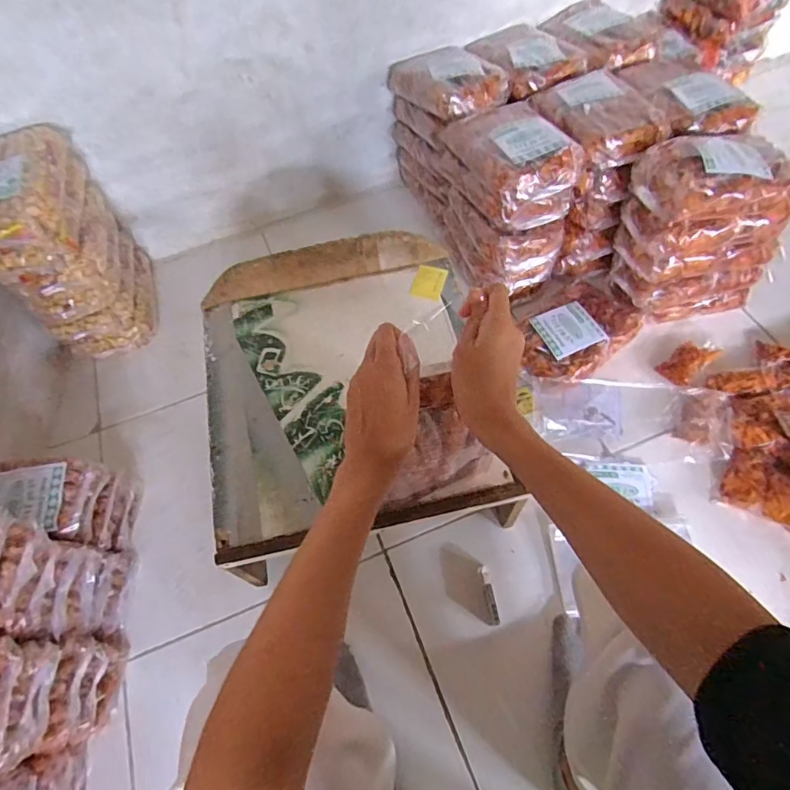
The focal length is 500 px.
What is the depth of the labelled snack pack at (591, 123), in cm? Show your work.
Opposite edges: (554, 86), (631, 162)
True span ≈ 19.0 cm
Apparent span = √((631 − 554)² + (162 − 86)²) = 108 px
Depth = focal length × true span / apparent span = 500 × 19.0 / 108 = 88.0 cm
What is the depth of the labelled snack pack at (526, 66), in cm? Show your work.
Opposite edges: (465, 47), (587, 70)
True span ≈ 24.9 cm
Apparent span = √((587 − 465)² + (70 − 47)²) = 124 px
Depth = focal length × true span / apparent span = 500 × 24.9 / 124 = 100.4 cm
